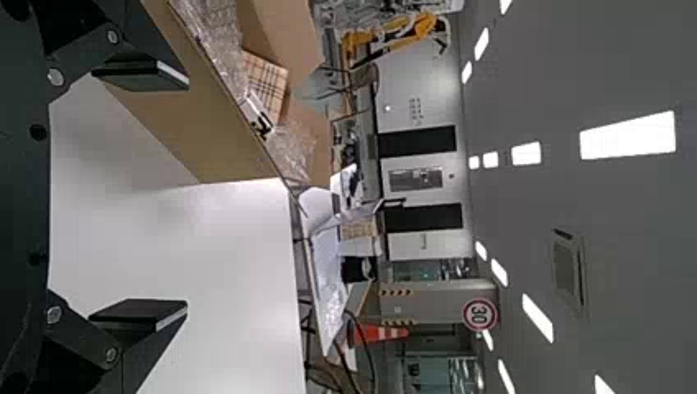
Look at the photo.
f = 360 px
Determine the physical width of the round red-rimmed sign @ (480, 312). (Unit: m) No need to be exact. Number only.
0.44
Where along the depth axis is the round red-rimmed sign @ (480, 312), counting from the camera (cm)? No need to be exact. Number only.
481
